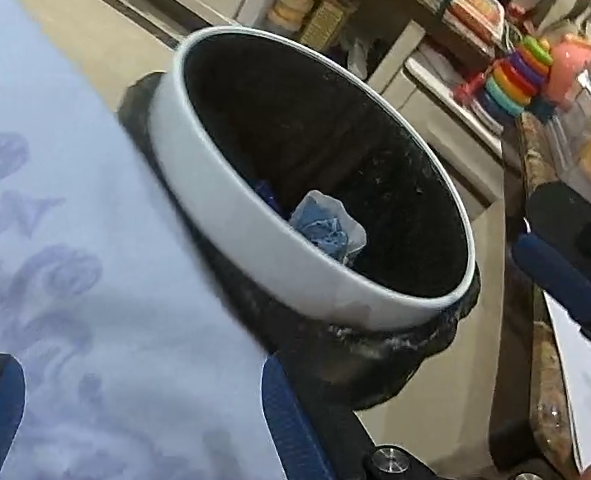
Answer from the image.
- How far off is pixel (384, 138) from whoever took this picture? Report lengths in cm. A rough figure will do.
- 36 centimeters
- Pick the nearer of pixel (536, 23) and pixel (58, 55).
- pixel (58, 55)
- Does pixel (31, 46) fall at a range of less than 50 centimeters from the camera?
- yes
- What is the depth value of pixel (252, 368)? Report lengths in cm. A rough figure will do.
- 19 centimeters
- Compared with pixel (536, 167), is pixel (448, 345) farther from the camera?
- no
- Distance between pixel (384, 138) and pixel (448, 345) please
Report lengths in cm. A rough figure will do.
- 16 centimeters
